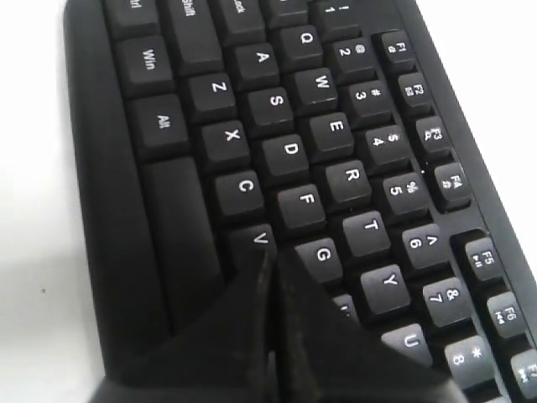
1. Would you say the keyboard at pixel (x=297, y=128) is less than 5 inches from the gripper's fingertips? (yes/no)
yes
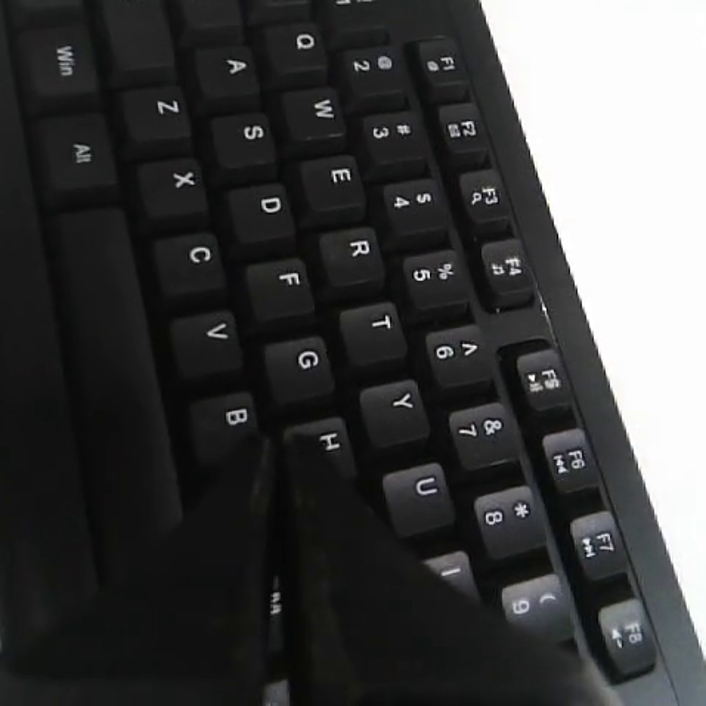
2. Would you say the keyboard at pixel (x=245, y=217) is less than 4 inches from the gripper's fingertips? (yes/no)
yes
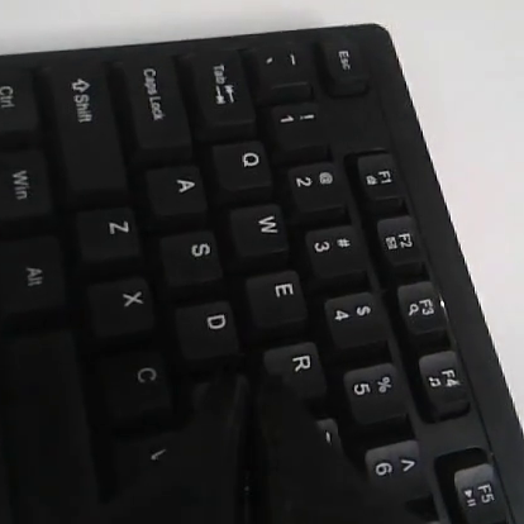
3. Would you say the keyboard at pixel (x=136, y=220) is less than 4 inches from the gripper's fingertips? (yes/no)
yes
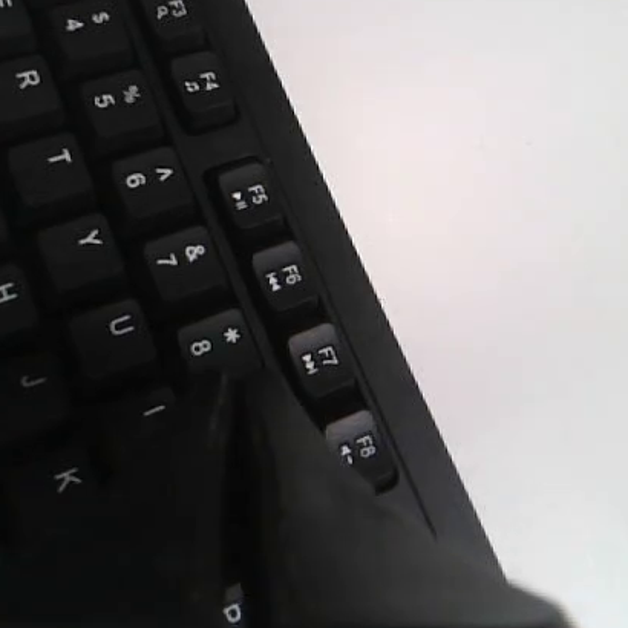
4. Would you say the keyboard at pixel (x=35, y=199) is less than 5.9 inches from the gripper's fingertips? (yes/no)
yes
